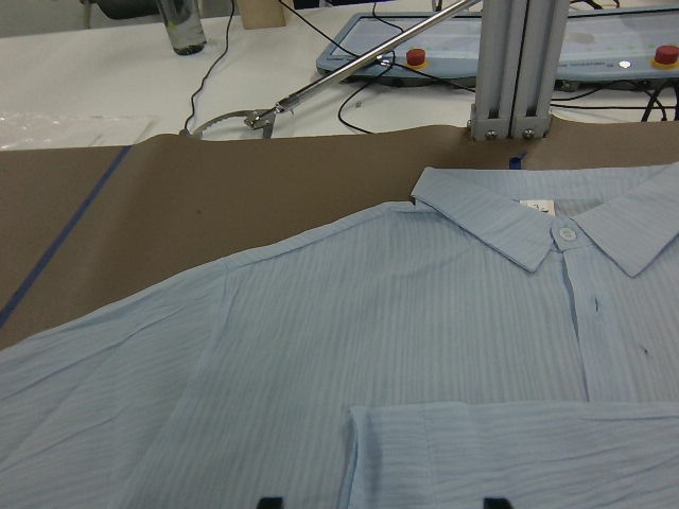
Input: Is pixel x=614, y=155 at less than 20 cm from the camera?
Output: No
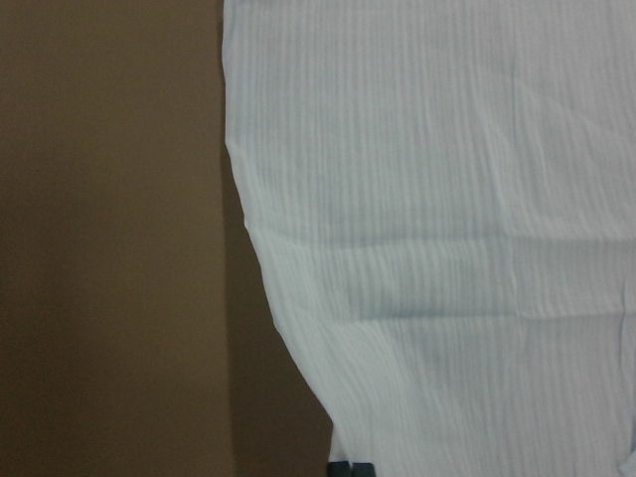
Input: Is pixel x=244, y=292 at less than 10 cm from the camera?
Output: No
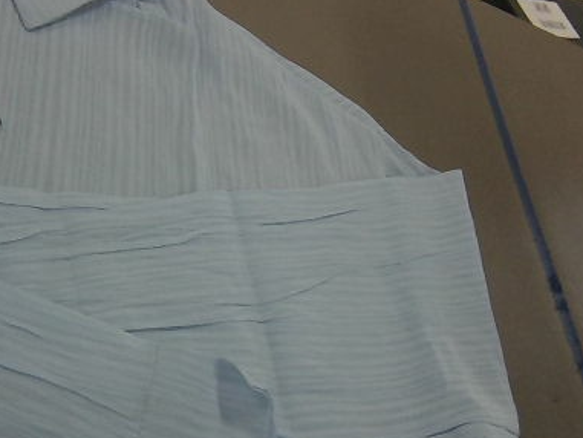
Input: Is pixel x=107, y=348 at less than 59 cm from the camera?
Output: Yes
